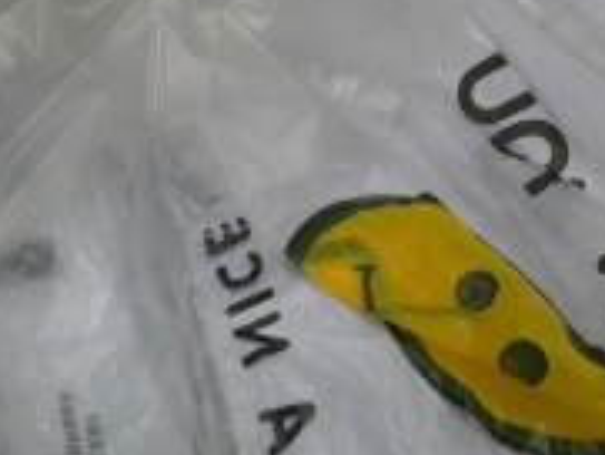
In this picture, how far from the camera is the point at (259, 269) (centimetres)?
The point at (259, 269) sits about 20.8 centimetres away.
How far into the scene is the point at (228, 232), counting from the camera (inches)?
The point at (228, 232) sits about 8.5 inches away.
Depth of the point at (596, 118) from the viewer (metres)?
Roughly 0.214 metres from the viewpoint.
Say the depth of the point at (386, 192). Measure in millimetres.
It's 231 millimetres away.
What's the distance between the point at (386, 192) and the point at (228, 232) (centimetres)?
Approximately 5.2 centimetres.
